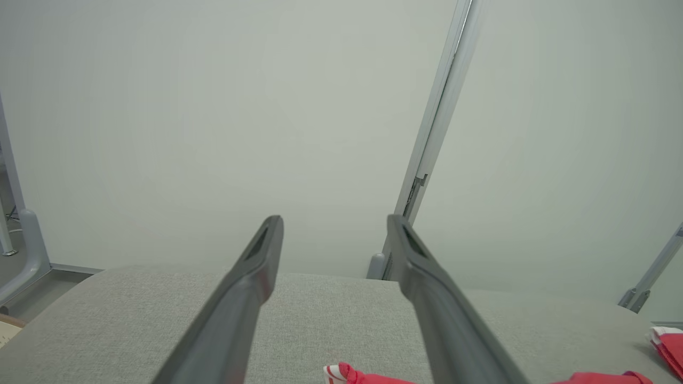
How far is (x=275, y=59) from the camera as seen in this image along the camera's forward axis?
1.791 feet

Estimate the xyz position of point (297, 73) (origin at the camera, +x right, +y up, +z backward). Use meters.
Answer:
(-0.092, 0.285, -0.561)

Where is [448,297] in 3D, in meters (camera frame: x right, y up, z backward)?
(0.028, -0.024, -0.068)

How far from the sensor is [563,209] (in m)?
0.75

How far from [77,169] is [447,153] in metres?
0.90

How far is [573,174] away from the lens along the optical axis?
2.331ft

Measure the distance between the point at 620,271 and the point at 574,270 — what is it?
0.20 m

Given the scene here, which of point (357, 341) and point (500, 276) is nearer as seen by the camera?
point (357, 341)

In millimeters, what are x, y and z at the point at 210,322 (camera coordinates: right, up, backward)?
(-30, -28, -61)

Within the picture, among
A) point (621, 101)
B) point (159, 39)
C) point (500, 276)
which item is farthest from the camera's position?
point (500, 276)

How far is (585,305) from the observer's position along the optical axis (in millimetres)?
513

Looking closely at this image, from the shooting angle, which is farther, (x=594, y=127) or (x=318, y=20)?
(x=594, y=127)

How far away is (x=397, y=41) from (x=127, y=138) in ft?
2.09

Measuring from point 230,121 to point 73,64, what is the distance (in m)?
0.33

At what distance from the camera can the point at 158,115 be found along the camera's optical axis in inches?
22.17

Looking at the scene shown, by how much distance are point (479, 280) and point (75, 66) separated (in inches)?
46.33

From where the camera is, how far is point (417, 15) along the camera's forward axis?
1.758 ft

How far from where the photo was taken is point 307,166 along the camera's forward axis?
0.64 meters

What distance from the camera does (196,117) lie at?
574 mm

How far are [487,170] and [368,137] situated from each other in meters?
0.34

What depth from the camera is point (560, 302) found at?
507 mm

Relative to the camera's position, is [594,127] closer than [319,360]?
No

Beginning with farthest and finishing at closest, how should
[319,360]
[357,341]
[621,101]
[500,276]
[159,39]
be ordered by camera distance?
[500,276] > [621,101] > [159,39] > [357,341] > [319,360]
